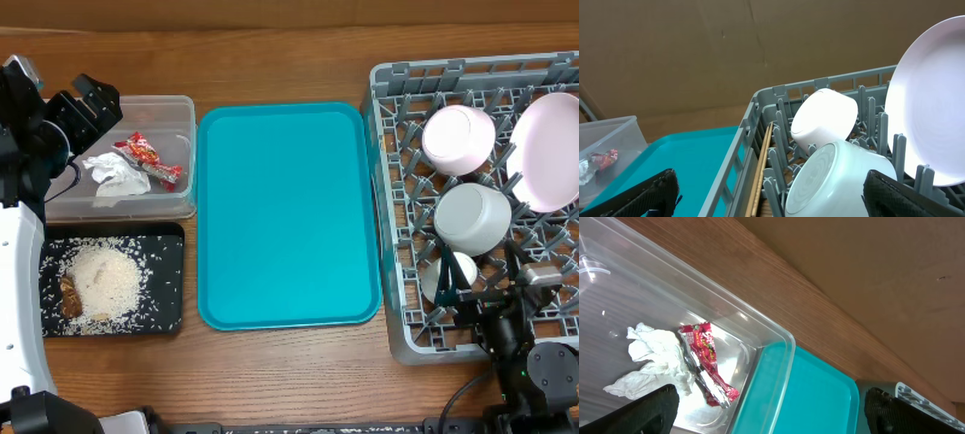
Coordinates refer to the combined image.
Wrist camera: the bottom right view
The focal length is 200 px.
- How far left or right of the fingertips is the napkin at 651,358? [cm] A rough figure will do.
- Left 17cm
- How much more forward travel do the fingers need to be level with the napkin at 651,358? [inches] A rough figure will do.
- Approx. 6in
